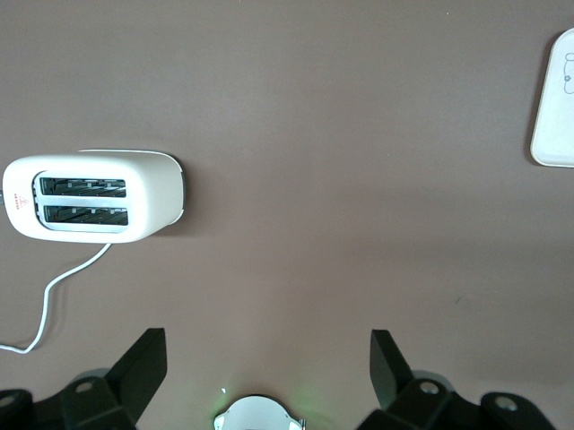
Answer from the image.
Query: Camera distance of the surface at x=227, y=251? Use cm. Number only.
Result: 67.6
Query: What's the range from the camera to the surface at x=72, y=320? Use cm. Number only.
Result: 72.8
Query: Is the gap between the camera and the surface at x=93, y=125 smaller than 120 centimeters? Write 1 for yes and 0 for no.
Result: 1
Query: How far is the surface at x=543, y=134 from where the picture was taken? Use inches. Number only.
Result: 23.3
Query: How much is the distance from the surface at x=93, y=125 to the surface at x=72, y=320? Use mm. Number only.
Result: 409
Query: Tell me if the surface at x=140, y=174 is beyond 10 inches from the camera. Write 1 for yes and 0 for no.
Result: 1
